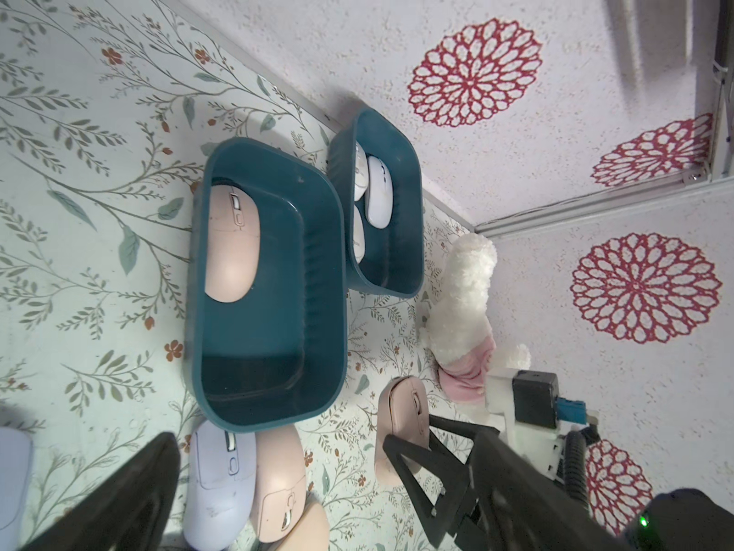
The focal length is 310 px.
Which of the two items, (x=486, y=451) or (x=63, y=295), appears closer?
(x=486, y=451)

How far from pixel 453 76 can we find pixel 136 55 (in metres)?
0.393

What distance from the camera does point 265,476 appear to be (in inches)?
11.04

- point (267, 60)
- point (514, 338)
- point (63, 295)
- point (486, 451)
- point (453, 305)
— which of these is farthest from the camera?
point (514, 338)

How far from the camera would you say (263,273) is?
1.118ft

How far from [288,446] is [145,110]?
33.8 cm

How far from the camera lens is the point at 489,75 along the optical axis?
45.5 cm

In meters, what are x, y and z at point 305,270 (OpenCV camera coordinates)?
(-0.081, -0.006, 0.384)

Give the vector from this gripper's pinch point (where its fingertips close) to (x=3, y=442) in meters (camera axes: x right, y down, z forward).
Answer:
(-0.212, 0.048, 0.068)

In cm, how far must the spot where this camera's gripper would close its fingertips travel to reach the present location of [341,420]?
33.2

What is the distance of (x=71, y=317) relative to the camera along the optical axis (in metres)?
0.209

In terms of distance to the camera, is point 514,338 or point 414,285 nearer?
point 414,285

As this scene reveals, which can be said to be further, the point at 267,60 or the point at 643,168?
the point at 643,168

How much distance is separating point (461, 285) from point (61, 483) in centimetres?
50.1

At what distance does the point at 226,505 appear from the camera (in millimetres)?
244

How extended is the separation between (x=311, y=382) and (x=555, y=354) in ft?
2.056

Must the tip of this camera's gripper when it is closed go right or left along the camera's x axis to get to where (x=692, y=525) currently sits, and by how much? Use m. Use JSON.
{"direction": "right", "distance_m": 0.189}

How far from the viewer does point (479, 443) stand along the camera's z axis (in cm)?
9.7

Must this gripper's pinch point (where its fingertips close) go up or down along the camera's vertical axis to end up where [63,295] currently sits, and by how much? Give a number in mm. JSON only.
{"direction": "up", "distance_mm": 35}

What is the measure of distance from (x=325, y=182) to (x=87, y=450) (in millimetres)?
308

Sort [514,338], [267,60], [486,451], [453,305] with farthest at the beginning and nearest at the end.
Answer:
1. [514,338]
2. [453,305]
3. [267,60]
4. [486,451]

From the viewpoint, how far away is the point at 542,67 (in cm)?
44.8

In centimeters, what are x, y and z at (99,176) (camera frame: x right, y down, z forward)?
(-22.8, -7.9, 23.5)

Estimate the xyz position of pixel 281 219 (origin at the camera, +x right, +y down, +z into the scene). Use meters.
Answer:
(-0.107, -0.064, 0.369)

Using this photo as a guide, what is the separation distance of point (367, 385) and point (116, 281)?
12.87 inches

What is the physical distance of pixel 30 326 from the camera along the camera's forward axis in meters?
0.190

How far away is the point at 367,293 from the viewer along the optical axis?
45.9 cm
